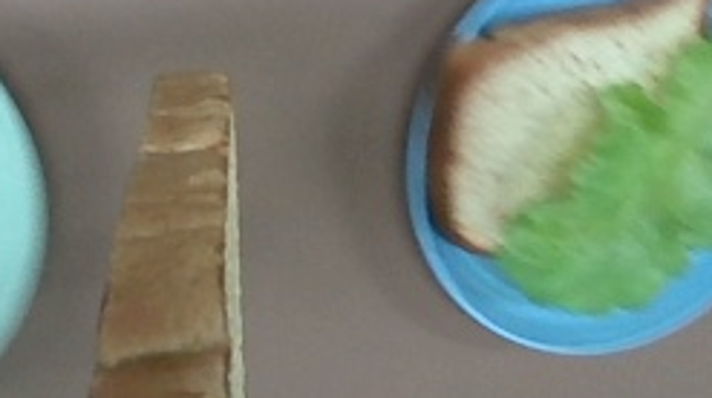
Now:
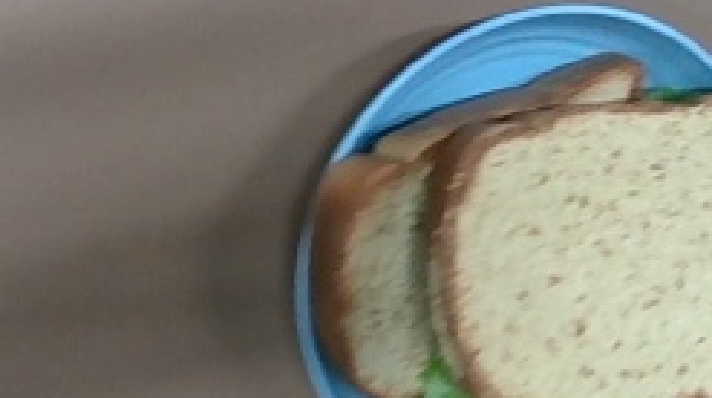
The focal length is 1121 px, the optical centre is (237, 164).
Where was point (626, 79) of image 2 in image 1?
[698, 3]
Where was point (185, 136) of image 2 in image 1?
[331, 10]
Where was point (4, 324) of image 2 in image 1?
hidden
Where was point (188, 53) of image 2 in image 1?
out of view
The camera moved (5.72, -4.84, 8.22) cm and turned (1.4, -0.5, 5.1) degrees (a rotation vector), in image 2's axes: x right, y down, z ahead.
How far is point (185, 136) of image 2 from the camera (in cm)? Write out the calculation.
Match in image 1: (331, 10)
Lens distortion: small
Without the rotation = (331, 10) rotated by (-1.4, 0.5, -5.1) degrees = (328, 30)
Shift in x = 328 − 185 = 143 px
Pixels from centre = 328 − 237 = 91 px
Depth = (focal length × move right − pixels from centre × move ahead) ÷ shift = (1121 × 5.72 − 91 × 8.22) ÷ 143 = (6412.12 − 748.02) ÷ 143 = 5664.1 ÷ 143 = 39.6 cm
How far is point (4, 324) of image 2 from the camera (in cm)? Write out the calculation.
Match in image 1: hidden, so can't triangulate
Estimated depth ≈ 40.1 cm
